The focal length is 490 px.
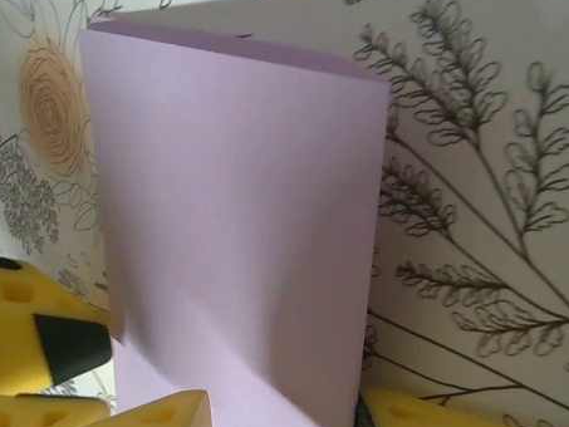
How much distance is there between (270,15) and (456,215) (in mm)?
48

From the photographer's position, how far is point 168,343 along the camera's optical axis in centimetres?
12.6

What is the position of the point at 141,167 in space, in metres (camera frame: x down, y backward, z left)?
(-0.011, -0.114, 0.034)

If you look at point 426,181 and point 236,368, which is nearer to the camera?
point 426,181

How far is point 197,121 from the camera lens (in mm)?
96

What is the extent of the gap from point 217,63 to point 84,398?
89 millimetres

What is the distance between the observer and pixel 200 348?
11.6 centimetres

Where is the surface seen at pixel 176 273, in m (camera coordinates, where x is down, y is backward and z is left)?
(0.014, -0.115, 0.025)

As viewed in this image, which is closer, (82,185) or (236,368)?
(236,368)

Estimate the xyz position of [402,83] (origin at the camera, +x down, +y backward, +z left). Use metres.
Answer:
(-0.020, -0.077, -0.018)

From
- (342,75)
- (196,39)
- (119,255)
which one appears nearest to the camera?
(342,75)

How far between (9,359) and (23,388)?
0.040 feet

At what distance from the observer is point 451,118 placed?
0.240 feet

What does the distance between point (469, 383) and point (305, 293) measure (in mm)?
31

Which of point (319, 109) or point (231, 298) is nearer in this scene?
point (319, 109)

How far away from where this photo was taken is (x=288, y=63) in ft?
0.266

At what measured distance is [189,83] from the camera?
0.310 feet

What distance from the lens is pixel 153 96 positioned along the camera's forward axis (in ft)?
0.340

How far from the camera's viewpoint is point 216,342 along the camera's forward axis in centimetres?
11.0

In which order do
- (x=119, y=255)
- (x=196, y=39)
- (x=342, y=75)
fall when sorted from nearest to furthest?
1. (x=342, y=75)
2. (x=196, y=39)
3. (x=119, y=255)

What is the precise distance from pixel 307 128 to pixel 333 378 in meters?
0.046

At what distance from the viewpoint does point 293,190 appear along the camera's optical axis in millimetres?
84

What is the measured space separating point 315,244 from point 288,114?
0.88 inches
